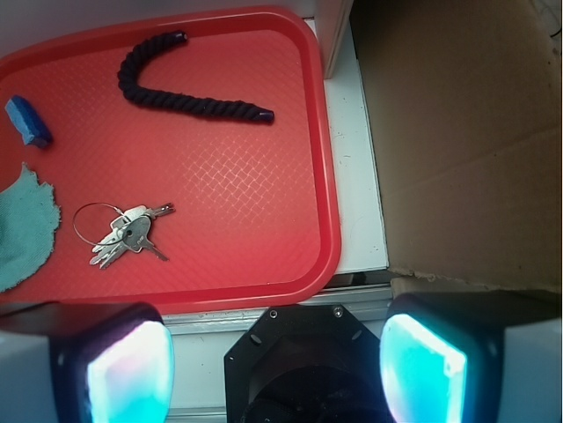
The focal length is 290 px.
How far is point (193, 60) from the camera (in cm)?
31.9
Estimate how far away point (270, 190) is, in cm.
30.8
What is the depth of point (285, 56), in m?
0.319
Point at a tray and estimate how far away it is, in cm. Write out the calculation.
Pixel: (202, 176)
Opposite edges: (151, 19), (173, 313)
Apparent size = sqrt((173 - 151)^2 + (313 - 19)^2) = 295 px
Physical size: about 32.2 cm
Depth = focal length * physical size / apparent size = 290 * 32.2 / 295 = 31.7 cm
